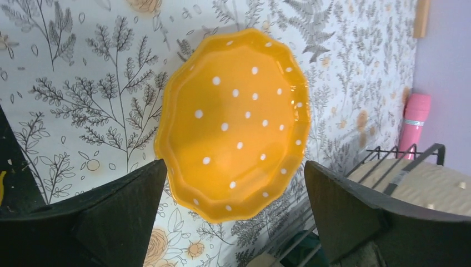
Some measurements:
Depth reading at the plate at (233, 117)?
a) 6.1 inches
b) 9.7 inches
b
Check whether the end effector's approach axis comes within 1 inch of the plate.
a) Yes
b) No
b
